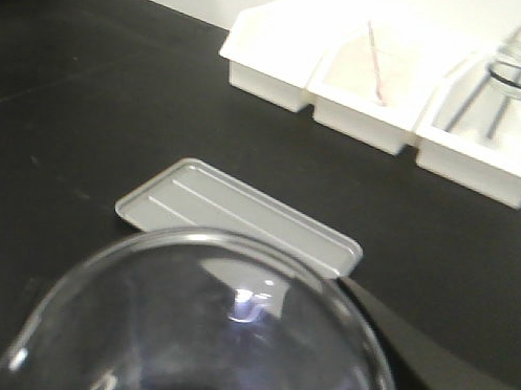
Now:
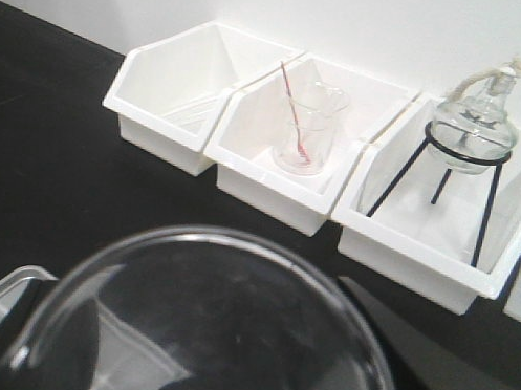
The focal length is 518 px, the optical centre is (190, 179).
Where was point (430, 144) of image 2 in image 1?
[492, 78]
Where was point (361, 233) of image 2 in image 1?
[440, 144]
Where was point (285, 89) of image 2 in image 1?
[371, 42]
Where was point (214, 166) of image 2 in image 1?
[311, 104]
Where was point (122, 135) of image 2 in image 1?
[230, 82]
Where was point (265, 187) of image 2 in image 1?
[360, 113]
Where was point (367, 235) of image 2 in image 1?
[445, 145]
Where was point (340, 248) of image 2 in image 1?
[419, 163]
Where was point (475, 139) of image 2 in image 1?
out of view
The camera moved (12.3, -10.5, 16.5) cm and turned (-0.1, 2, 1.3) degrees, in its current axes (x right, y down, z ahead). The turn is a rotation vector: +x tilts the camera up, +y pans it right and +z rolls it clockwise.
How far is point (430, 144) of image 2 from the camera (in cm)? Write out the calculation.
Same point in image 1: (492, 78)
Lens distortion: small
Corrected for the turn = (492, 78) rotated by (0.1, -2, -1.3) degrees = (466, 73)
Shift in y = 73 - 144 = -71 px
Pixels from centre = 73 - 179 = -106 px
Depth = (focal length * move down - pixels from centre * move ahead) / shift = (518 * (-10.5) - (-106) * 16.5) / (-71) = (-5439 - (-1749)) / (-71) = -3690 / (-71) = 52.0 cm
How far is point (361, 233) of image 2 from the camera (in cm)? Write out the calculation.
Same point in image 1: (440, 144)
Lens distortion: small
Corrected for the turn = (440, 144) rotated by (0.1, -2, -1.3) degrees = (417, 138)
Shift in y = 138 - 233 = -95 px
Pixels from centre = 138 - 179 = -41 px
Depth = (focal length * move down - pixels from centre * move ahead) / shift = (518 * (-10.5) - (-41) * 16.5) / (-95) = (-5439 - (-676.5)) / (-95) = -4762.5 / (-95) = 50.1 cm
